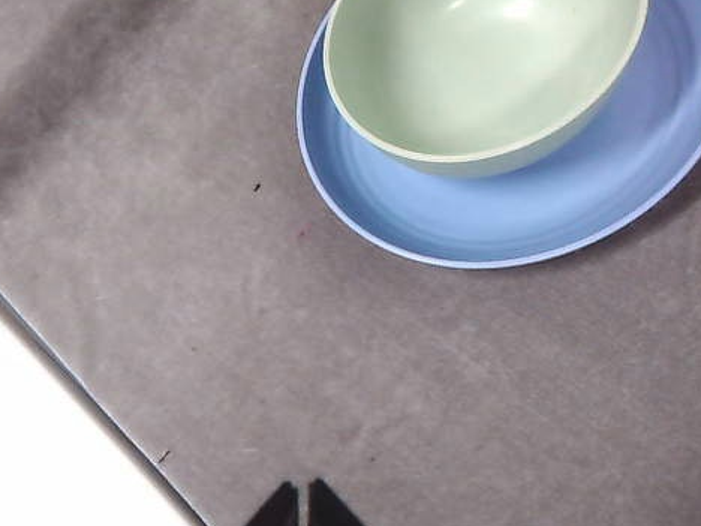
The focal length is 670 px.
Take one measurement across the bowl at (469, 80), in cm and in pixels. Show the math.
Real size ≈ 12.5 cm
Edges: (327, 80), (616, 80)
Size in pixels = 616 − 327 = 289 px
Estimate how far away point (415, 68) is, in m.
0.354
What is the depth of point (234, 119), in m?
0.403
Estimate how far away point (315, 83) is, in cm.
36.4
